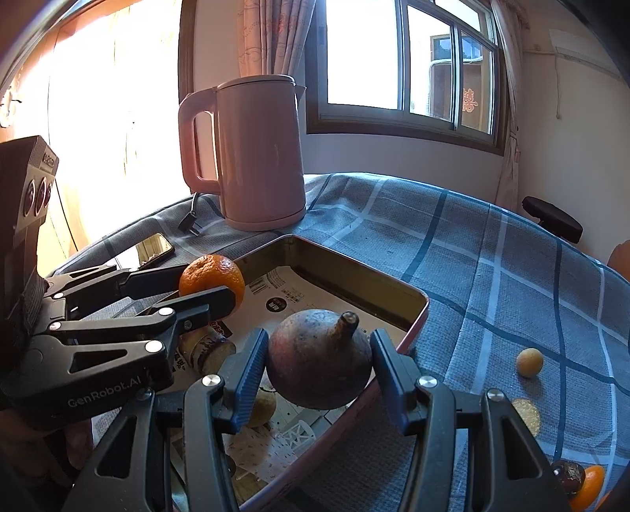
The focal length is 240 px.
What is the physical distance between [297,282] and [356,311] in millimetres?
68

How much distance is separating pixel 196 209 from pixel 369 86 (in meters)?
1.207

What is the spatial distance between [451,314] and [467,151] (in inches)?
70.48

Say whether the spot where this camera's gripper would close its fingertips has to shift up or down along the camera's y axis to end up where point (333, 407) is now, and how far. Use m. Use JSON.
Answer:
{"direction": "down", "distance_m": 0.026}

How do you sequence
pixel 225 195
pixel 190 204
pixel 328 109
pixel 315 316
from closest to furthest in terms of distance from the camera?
pixel 315 316 < pixel 225 195 < pixel 190 204 < pixel 328 109

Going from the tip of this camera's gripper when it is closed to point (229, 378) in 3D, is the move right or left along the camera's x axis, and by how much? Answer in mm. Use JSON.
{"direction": "left", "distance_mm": 33}

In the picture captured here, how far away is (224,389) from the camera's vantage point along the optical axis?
0.233 ft

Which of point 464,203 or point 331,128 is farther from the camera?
point 331,128

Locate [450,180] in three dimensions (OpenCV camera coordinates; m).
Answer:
(0.947, -0.646, 1.454)

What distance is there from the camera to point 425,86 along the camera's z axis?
1103mm

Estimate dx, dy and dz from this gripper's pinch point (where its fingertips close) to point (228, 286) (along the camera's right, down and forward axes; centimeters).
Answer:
(-5.7, -2.7, 1.6)

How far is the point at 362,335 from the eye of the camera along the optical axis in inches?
4.11

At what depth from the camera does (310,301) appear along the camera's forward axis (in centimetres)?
22.2

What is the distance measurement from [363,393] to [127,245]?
39.5 cm

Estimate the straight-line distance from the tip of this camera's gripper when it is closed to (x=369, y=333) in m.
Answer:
0.073

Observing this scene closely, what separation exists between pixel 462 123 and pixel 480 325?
75.67 inches

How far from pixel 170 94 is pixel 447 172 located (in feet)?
5.571

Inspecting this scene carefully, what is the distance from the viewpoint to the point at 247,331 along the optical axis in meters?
0.192

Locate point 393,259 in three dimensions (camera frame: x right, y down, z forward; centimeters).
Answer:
(9.1, -1.4, 28.1)

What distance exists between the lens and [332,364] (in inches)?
3.66

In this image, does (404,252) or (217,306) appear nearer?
(217,306)

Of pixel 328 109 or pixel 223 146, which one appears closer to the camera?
pixel 223 146

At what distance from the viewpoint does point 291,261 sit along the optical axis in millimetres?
253

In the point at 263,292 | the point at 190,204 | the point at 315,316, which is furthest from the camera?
the point at 190,204

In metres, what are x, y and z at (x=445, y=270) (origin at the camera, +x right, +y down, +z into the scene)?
(0.151, -0.001, 0.258)

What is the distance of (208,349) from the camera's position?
0.456 feet

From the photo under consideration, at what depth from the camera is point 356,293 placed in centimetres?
21.2
